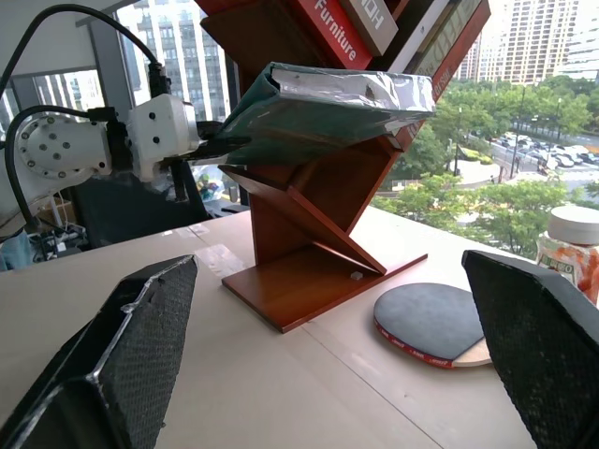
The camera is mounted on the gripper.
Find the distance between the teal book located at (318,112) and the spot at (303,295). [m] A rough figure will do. Around 0.29 m
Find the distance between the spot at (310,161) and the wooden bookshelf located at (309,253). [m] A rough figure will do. Around 0.17 m
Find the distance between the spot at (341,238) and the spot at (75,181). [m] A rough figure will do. Around 0.30 m
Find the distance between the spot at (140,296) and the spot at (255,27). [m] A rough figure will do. Around 0.36 m
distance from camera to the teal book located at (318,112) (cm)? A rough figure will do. Around 26 cm
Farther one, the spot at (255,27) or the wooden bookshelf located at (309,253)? The wooden bookshelf located at (309,253)
